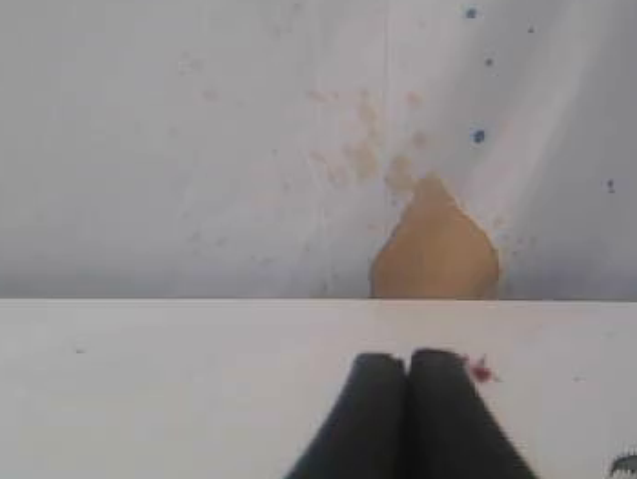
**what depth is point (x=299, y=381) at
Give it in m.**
Approximately 0.622 m.

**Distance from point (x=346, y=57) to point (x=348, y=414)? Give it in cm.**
About 65.8 cm.

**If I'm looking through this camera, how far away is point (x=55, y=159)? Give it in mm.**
Its depth is about 788 mm.

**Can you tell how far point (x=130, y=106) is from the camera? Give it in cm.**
I'd estimate 76.3 cm.

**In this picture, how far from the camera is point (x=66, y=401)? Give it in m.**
Roughly 0.608 m from the viewpoint.

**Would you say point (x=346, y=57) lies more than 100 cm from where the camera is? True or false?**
false

